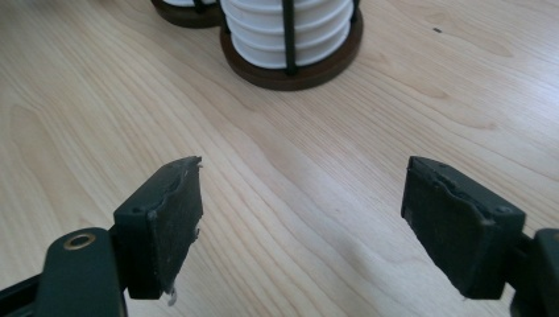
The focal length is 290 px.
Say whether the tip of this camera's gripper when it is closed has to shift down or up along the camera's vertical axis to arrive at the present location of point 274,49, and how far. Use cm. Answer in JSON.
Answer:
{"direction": "up", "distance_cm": 7.4}

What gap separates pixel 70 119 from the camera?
21.3 cm

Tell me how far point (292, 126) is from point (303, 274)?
0.09 metres

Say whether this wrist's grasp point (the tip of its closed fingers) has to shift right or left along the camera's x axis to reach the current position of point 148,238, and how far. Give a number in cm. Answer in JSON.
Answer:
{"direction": "left", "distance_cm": 3.8}

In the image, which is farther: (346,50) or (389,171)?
(346,50)

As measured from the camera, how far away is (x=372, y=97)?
0.19 metres

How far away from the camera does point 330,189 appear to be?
0.17 meters

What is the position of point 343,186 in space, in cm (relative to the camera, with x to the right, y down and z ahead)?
(3.8, 1.7, 16.8)

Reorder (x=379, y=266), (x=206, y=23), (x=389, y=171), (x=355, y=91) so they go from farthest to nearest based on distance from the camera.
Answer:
(x=206, y=23), (x=355, y=91), (x=389, y=171), (x=379, y=266)

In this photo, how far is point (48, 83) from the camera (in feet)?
0.76

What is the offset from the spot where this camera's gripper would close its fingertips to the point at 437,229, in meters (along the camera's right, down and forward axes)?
(0.036, 0.014, -0.032)

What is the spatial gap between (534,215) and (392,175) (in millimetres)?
74

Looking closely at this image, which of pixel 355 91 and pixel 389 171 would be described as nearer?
pixel 389 171

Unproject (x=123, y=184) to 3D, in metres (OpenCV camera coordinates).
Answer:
(-0.101, 0.017, 0.185)

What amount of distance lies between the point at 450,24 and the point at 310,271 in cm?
20.5

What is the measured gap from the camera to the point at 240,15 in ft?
0.55

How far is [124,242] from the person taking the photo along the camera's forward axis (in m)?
0.07

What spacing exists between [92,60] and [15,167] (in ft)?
0.33

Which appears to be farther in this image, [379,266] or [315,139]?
[315,139]

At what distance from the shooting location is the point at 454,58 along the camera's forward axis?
19.9cm

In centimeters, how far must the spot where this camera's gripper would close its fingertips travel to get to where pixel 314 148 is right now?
7.1

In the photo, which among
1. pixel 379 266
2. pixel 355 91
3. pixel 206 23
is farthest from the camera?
pixel 206 23

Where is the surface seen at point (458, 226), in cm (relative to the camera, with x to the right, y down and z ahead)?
(4.5, 1.7, 7.2)

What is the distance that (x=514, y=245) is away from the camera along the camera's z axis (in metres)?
0.06

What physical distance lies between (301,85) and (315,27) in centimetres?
4.0

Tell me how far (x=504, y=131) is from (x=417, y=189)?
5.01 inches

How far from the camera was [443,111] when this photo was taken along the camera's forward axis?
18.2 cm
